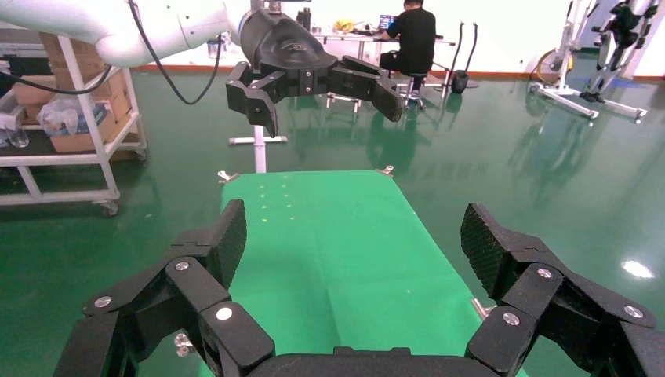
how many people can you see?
just one
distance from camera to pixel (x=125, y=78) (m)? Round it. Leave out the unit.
2.14
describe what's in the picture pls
A wrist camera view past black gripper fingers shows a green-covered work surface, with a white robot arm and another black gripper above it in a room with a shiny green floor.
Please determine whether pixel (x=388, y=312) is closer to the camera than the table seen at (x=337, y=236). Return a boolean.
True
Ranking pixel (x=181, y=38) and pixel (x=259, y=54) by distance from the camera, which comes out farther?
pixel (x=181, y=38)
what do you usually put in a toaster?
sliced bread
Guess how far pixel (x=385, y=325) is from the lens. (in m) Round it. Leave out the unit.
0.74
